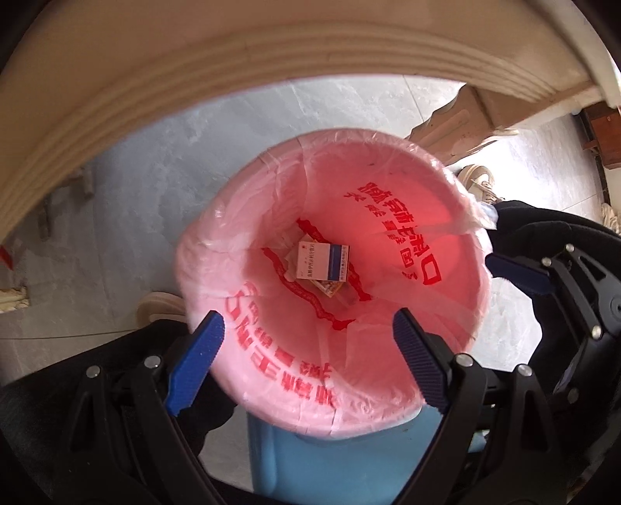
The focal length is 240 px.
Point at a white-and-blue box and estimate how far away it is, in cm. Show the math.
Location: (323, 261)
Edges: (297, 259), (348, 263)
Apparent span = sqrt((348 - 297)**2 + (263 - 259)**2) = 51 px
Actual span ~ 8.4 cm
Depth = focal length * actual span / apparent span = 240 * 8.4 / 51 = 39.5 cm
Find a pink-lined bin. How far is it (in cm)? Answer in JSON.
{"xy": [438, 186], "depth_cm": 18.3}
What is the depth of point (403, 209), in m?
0.251
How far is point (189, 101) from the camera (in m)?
0.069
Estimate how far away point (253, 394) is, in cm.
16.2
